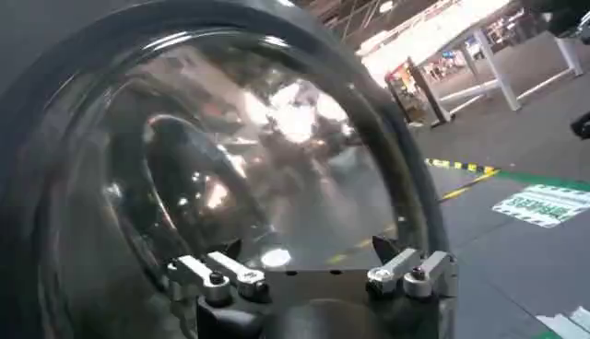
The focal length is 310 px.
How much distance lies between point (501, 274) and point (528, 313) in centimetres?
18.4

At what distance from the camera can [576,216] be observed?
0.943 metres

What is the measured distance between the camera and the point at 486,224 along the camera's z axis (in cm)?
119.5

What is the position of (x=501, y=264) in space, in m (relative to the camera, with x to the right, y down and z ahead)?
(0.637, 0.284, 0.937)

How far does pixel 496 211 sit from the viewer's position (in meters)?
1.237

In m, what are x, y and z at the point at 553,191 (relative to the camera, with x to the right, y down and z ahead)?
(0.973, 0.067, 1.139)

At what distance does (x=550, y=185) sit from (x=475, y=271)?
54.4cm

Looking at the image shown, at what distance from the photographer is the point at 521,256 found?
3.006 ft

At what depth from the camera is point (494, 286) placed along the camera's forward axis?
86.4 centimetres

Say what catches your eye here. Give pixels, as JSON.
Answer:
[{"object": "curved glass", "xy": [259, 157]}]

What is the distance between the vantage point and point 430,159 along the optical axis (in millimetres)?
2651

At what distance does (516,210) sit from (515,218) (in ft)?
0.212

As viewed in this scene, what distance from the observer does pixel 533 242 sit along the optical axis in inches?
37.27

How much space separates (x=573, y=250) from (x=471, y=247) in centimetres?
31.0

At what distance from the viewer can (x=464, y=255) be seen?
3.569 ft
